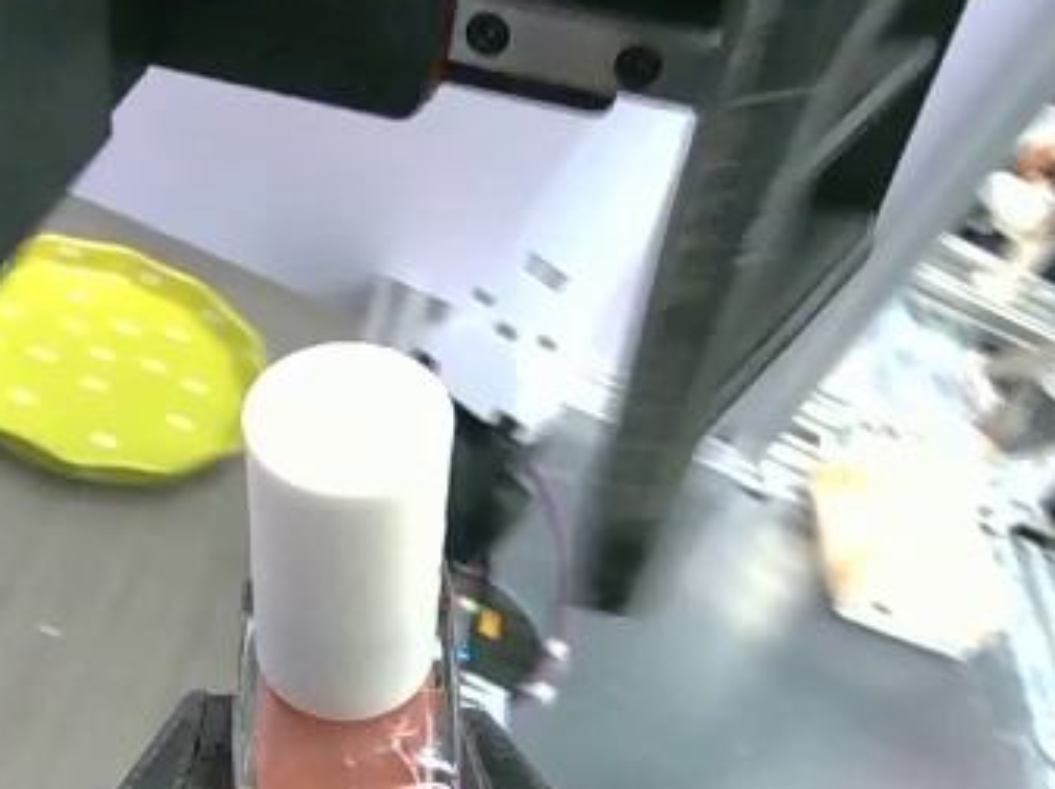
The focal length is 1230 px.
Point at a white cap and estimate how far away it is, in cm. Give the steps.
Pixel: (349, 427)
Edges: (252, 530), (442, 530)
Size in pixels = 442 - 252 = 190 px
Real size ≈ 1.4 cm
Depth = focal length × real size / size in pixels = 1230 × 1.4 / 190 = 9.1 cm
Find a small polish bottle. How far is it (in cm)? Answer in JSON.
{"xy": [349, 640], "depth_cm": 9.7}
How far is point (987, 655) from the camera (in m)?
0.845
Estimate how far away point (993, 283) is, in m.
1.244
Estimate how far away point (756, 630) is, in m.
0.763
